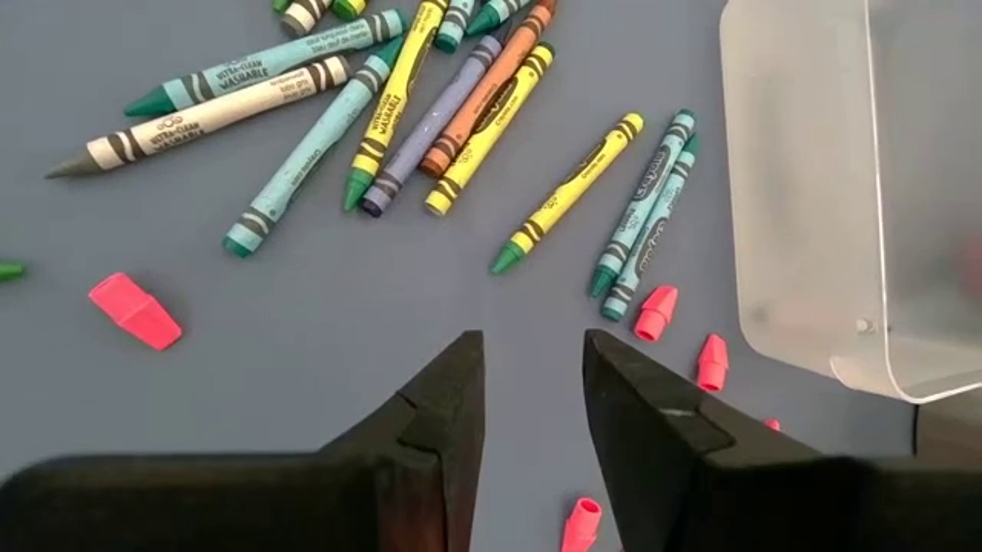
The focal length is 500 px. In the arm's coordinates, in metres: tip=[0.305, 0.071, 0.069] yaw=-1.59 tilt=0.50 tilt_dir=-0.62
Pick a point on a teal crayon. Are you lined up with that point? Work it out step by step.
Teal crayon: pixel (261, 216)
Where the gripper would land: (457, 333)
Gap right in the image ≈ -0.066 m
Gap up in the image ≈ 0.038 m
Image right, in the arm's axes = (cos(yaw), sin(yaw)) = (cos(-1.59), sin(-1.59)) = (-0.019, -1.000)
Image up, in the arm's axes = (-sin(yaw), cos(yaw)) = (1.000, -0.019)
Move = gap right · image right + gap up · image up = -0.066 · (-0.019, -1.000) + 0.038 · (1.000, -0.019) = (0.039, 0.065) m
Goal = tip + move = (0.305, 0.071) + (0.039, 0.065) = (0.344, 0.136) m
Length of the move = √(0.039² + 0.065²) = 0.076 m
Lined up (within 0.02 m)? 0.076 ≥ 0.02, so no
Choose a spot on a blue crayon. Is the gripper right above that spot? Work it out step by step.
Blue crayon: pixel (677, 137)
Where the gripper would land: (457, 333)
Gap right in the image ≈ 0.094 m
Gap up in the image ≈ 0.081 m
Image right, in the arm's axes = (cos(yaw), sin(yaw)) = (cos(-1.59), sin(-1.59)) = (-0.019, -1.000)
Image up, in the arm's axes = (-sin(yaw), cos(yaw)) = (1.000, -0.019)
Move = gap right · image right + gap up · image up = 0.094 · (-0.019, -1.000) + 0.081 · (1.000, -0.019) = (0.079, -0.096) m
Goal = tip + move = (0.305, 0.071) + (0.079, -0.096) = (0.384, -0.025) m
Length of the move = √(0.079² + (-0.096)²) = 0.124 m
Lined up (within 0.02 m)? 0.124 ≥ 0.02, so no
